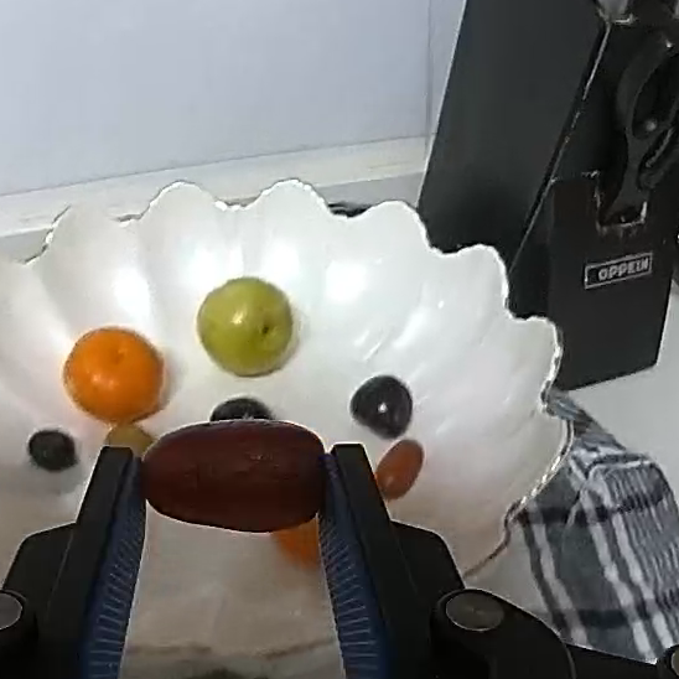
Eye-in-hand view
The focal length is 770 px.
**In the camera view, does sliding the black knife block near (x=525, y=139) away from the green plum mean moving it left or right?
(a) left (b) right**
b

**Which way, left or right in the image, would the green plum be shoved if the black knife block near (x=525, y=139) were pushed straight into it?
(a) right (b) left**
b

